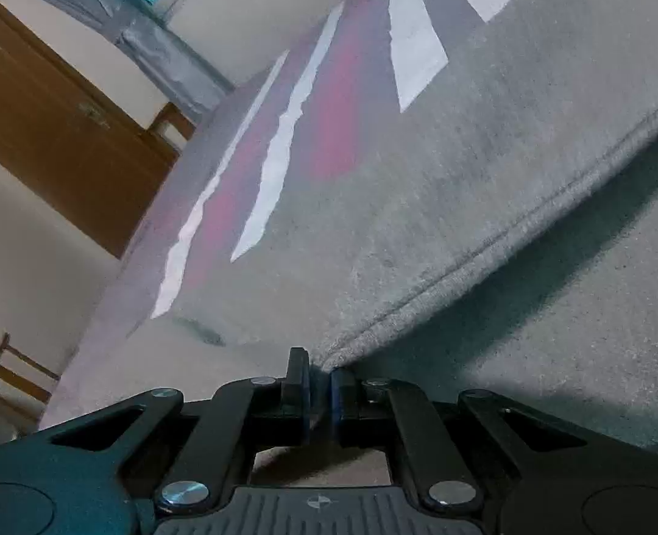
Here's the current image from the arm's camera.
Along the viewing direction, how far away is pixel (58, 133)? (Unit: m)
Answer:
1.826 metres
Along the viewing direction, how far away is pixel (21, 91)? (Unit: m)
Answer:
1.672 metres
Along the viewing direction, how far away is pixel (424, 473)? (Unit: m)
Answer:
0.063 metres
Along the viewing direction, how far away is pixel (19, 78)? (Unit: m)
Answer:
1.628 metres
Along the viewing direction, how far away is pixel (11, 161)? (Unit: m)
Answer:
1.935 metres
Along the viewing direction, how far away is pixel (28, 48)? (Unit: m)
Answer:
1.533 metres
